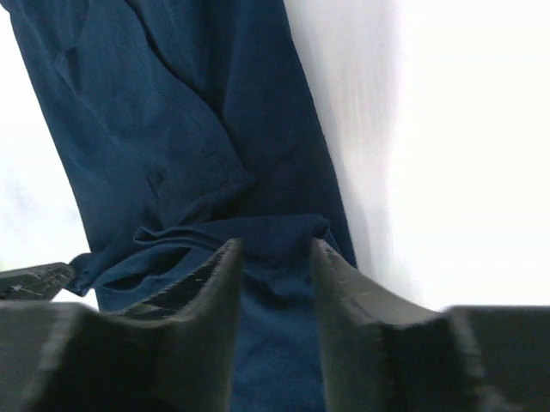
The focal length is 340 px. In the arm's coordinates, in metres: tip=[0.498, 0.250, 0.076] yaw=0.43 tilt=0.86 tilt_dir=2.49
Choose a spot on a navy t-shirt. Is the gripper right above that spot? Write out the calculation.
Navy t-shirt: at (172, 112)
Spot straight below the gripper: (311, 223)
Gap right in the picture: about -0.090 m
Gap up in the picture: about 0.065 m
Picture right, in the arm's axes = (cos(yaw), sin(yaw)) = (cos(0.43), sin(0.43)) = (0.909, 0.417)
Picture up, in the arm's axes = (-sin(yaw), cos(yaw)) = (-0.417, 0.909)
Move = gap right * picture right + gap up * picture up = -0.090 * (0.909, 0.417) + 0.065 * (-0.417, 0.909) = (-0.109, 0.022) m
New position = tip + move = (0.498, 0.250) + (-0.109, 0.022) = (0.389, 0.272) m
Distance to move = sqrt((-0.109)^2 + 0.022^2) = 0.111 m
Lined up (within 0.02 m)? 0.111 >= 0.02, so no
